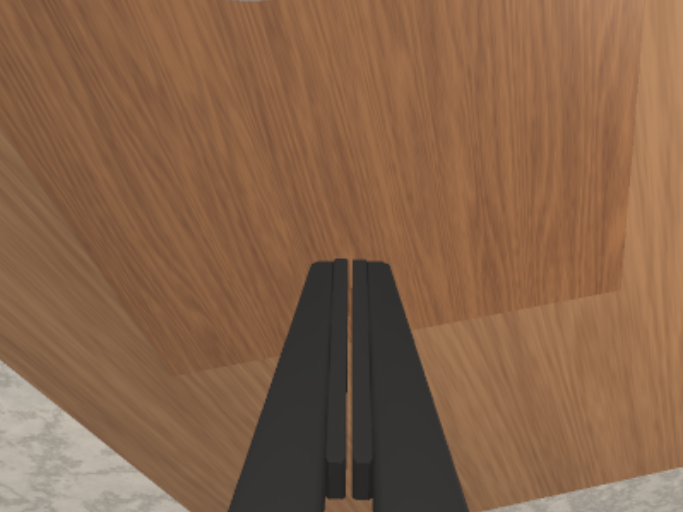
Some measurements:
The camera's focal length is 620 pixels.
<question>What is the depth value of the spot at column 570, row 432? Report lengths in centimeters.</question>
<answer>about 63.8 centimeters</answer>
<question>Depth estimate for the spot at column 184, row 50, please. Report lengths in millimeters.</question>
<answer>about 335 millimeters</answer>
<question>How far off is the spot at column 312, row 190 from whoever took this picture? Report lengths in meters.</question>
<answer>about 0.408 meters</answer>
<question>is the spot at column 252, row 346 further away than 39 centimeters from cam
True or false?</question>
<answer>true</answer>
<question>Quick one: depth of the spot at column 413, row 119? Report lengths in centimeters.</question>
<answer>about 37.4 centimeters</answer>
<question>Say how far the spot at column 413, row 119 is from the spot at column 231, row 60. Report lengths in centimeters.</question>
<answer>about 11.3 centimeters</answer>
